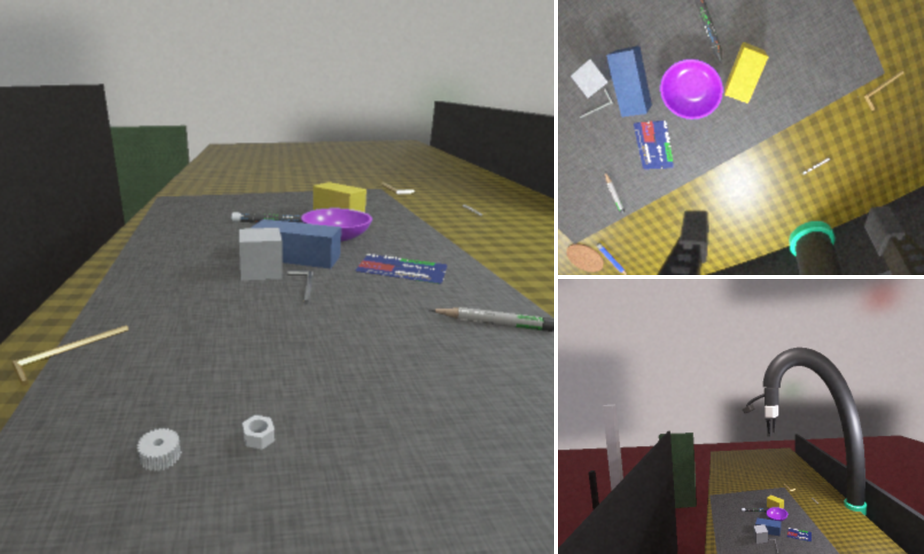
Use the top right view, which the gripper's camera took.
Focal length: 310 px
how far is the block @ <745, 72> from the surface at <567, 250> in real life
(in centimeters) Tell me briefly.
Answer:
Straight line: 55.9cm.
For this image, determine the depth of the hex key @ <881, 88>. (in centimeters) Tell me briefly.
Answer:
45.0cm, roughly.
What is the true 3D distance from the marker @ <705, 16> to the hex key @ <881, 88> (centimeters)? Tell me briefly.
Answer:
Close to 28.3cm.
What's the spatial distance between the card @ <654, 144> and the bowl @ <690, 89> (centimeters)? Tell me briefly.
Answer:
11.3cm or so.
is the camera less than 20cm away from the block @ <745, 72>
True or false?
Answer:
false
Estimate how far from the lens the card @ <654, 144> is. (in centimeters) Tell me briefly.
Answer:
Roughly 48.7cm.
In this photo, does the bowl @ <690, 89> lie less than 70cm from the point the shot was taken from? True or false?
Answer:
true
I want to know how far the marker @ <705, 16> is from the camera. (in centimeters) Tell me briefly.
Answer:
Roughly 39.1cm.
